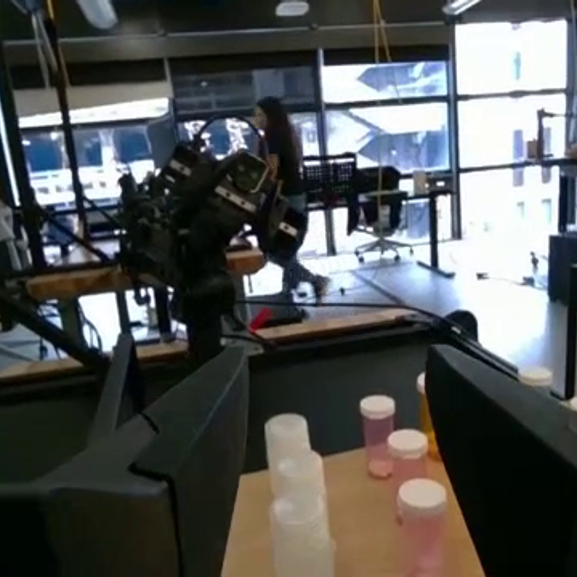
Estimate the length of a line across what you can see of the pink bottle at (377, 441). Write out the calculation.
Real span ≈ 6.7 cm
Opposite edges: (377, 396), (377, 476)
Apparent span = 476 − 396 = 80 px
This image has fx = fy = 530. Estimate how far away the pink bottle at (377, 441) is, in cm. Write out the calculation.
Depth = focal length × real span / apparent span = 530 × 6.7 / 80 = 44.4 cm
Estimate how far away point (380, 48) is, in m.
3.90
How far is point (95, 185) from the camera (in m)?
3.58
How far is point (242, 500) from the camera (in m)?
0.41
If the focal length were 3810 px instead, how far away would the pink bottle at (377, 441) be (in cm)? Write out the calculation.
Depth = focal length × real span / apparent span = 3810 × 6.7 / 80 = 319.1 cm
